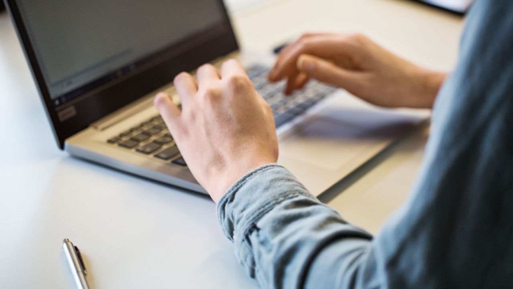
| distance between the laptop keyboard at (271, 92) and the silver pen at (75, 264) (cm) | 34.3 |
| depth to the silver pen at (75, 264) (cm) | 64.5 |
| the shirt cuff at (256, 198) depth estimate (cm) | 61.6 |
